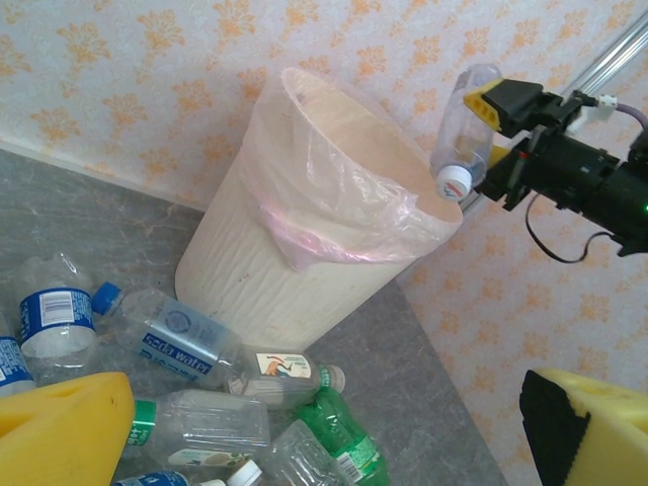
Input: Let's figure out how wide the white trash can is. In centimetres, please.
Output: 21.4 centimeters
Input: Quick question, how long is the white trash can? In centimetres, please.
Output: 36.0 centimeters
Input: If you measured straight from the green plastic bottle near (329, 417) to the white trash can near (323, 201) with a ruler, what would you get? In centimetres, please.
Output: 26.6 centimeters
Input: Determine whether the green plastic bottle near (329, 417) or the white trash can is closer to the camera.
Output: the white trash can
